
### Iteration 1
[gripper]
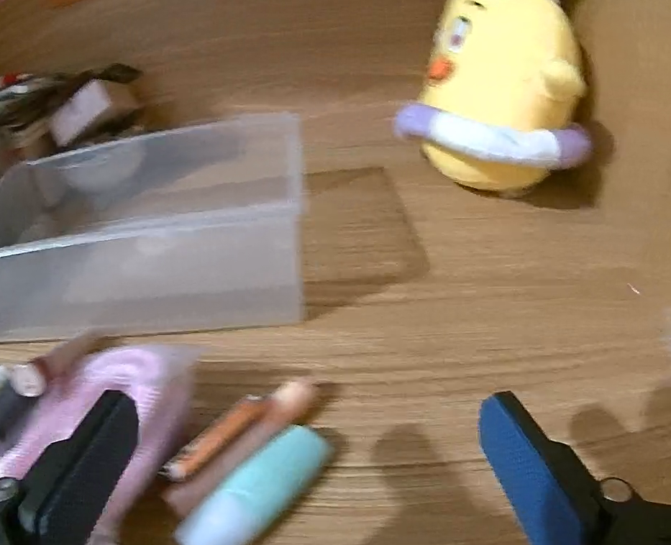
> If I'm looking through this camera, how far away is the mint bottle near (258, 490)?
Approx. 6.1in
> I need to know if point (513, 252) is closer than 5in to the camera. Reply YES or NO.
NO
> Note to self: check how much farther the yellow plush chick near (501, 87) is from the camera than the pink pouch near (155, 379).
Approx. 4.1in

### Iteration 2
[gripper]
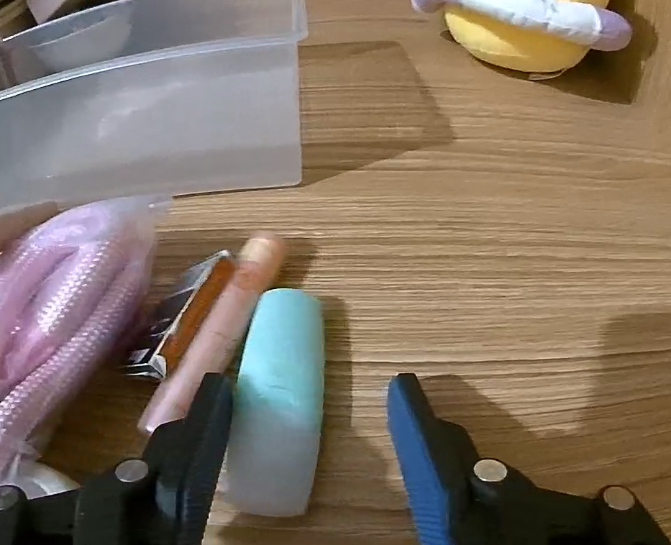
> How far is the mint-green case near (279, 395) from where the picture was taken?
Approx. 4.3in
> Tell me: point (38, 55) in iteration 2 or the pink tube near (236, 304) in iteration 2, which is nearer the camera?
The pink tube near (236, 304) in iteration 2
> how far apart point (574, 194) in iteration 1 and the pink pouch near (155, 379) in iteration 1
Approx. 14.2in
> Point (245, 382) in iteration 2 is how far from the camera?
Approx. 4.5in
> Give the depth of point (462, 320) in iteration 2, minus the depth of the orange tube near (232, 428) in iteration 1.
-1.0in
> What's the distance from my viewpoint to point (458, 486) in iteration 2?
Approx. 2.8in
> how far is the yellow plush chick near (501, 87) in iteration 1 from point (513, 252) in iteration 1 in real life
Approx. 4.6in
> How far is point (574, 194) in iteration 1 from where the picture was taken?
Approx. 13.9in
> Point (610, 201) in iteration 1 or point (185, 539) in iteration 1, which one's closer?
Point (185, 539) in iteration 1
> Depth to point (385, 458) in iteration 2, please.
Approx. 4.6in
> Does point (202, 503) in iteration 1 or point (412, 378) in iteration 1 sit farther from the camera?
Point (412, 378) in iteration 1
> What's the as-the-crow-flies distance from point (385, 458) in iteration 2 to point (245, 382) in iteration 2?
Approx. 1.8in
